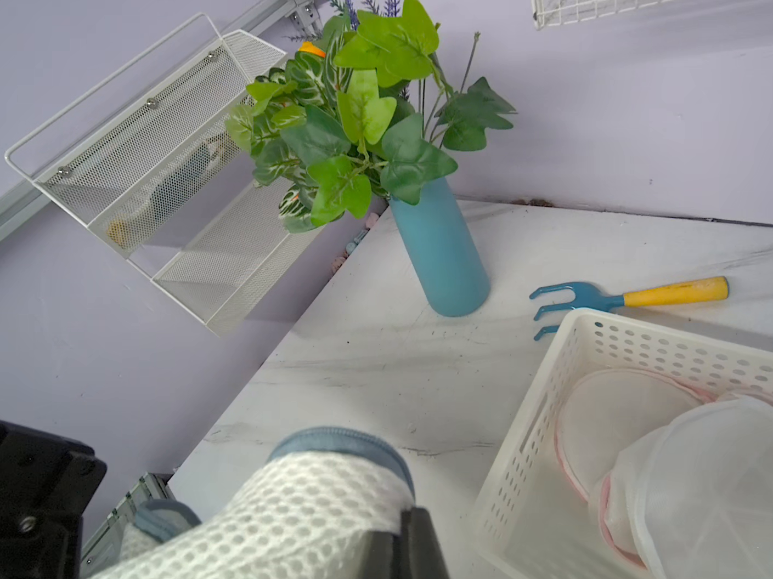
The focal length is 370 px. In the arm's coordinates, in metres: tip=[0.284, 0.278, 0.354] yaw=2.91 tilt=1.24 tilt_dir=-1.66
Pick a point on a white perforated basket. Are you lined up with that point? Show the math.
White perforated basket: at (558, 563)
Where the gripper would land, going straight down: (399, 529)
Gap right in the image ≈ 0.019 m
Gap up in the image ≈ 0.054 m, after correcting for the viewing angle (in raw pixels, the point is below the landing spot)
Image right, in the arm's axes = (cos(yaw), sin(yaw)) = (cos(2.91), sin(2.91)) = (-0.973, 0.230)
Image up, in the arm's axes = (-sin(yaw), cos(yaw)) = (-0.230, -0.973)
Move = gap right × image right + gap up × image up = 0.019 × (-0.973, 0.230) + 0.054 × (-0.230, -0.973) = (-0.031, -0.048) m
Target = tip + move = (0.284, 0.278) + (-0.031, -0.048) = (0.253, 0.230) m
Distance to move = √((-0.031)² + (-0.048)²) = 0.057 m
Lined up (within 0.02 m)? 0.057 ≥ 0.02, so no
